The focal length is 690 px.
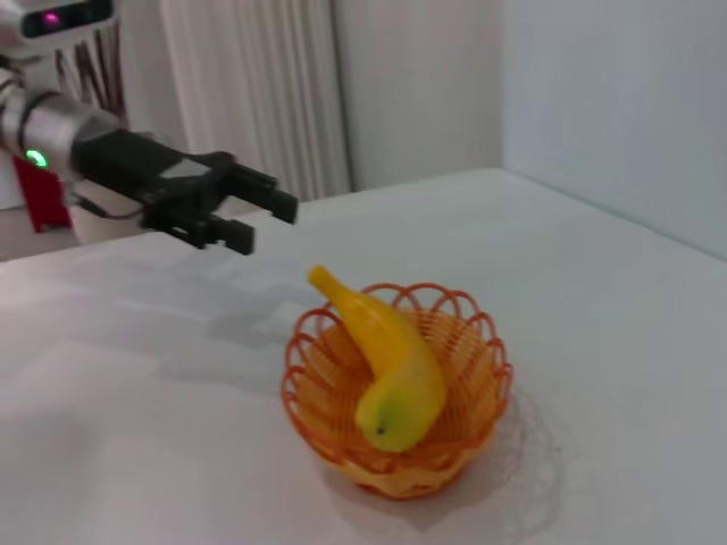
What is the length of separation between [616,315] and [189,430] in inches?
11.90

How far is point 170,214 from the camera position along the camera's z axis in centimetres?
43.6

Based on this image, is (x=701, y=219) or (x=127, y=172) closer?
(x=127, y=172)

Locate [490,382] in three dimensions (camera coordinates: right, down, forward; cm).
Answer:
(6.5, 5.9, 37.6)

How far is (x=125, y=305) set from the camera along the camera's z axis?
58.2cm

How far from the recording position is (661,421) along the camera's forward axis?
382mm

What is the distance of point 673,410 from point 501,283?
193 mm

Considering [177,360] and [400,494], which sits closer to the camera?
[400,494]

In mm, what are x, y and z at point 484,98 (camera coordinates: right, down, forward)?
(179, -276, 1085)

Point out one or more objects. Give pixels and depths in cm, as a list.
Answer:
- banana [386, 358]: 37.9 cm
- pale curtain [256, 92]: 164.2 cm
- basket [471, 414]: 37.2 cm

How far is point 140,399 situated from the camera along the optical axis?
0.448 m

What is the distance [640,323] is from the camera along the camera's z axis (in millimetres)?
482

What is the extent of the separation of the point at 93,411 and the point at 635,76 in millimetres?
513

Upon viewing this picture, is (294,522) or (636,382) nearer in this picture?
(294,522)

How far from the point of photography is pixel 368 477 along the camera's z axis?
31.9cm

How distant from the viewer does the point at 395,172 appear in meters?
1.545

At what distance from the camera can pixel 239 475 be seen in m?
0.372

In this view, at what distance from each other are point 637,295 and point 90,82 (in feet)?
6.559
